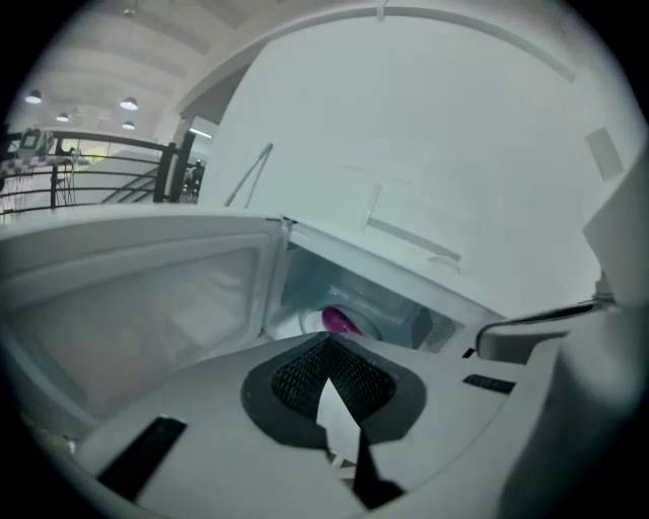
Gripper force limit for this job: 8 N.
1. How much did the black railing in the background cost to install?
Can't tell from the photo.
2. Along the viewing direction, how far away is the surface at (237, 279)?
172 millimeters
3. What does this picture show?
A fisheye view from a gripper shows an open white appliance or cabinet with a shiny purple object inside, next to a white wall, with a dark railing and ceiling lights in the background.
4. What's the depth of the surface at (200, 199) in this frame?
912 millimeters
5. camera to the eggplant seen at (341, 320) distance pls
274 millimeters
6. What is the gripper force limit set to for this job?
The gripper force limit is set to 8 N.
7. how about the surface at (376, 170), is it farther than 300 millimeters from the camera
Reply YES or NO.
YES
